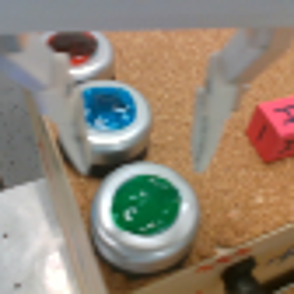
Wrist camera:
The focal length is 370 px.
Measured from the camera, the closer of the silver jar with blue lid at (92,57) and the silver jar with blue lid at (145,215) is the silver jar with blue lid at (145,215).
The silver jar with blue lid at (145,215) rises 42 mm from the table.
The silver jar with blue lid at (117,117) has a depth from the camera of 259 mm.
